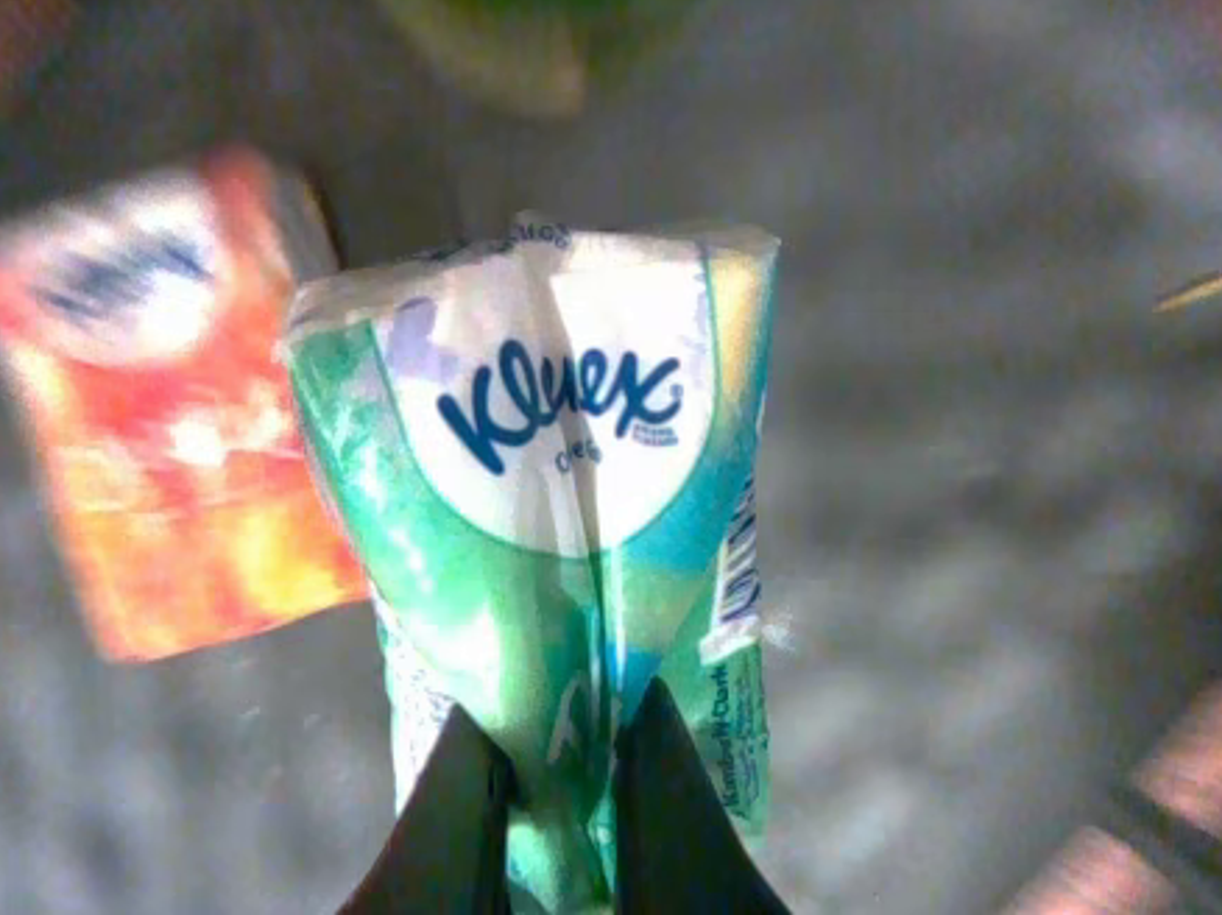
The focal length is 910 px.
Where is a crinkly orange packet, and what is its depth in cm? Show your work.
Location: (121, 288)
Edges: (114, 188), (258, 631)
Size in pixels = sqrt((258 - 114)^2 + (631 - 188)^2) = 466 px
Actual size: about 7.5 cm
Distance = focal length * actual size / size in pixels = 910 * 7.5 / 466 = 14.6 cm
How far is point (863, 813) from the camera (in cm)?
17.8
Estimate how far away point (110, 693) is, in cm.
17.7
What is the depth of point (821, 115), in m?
0.161
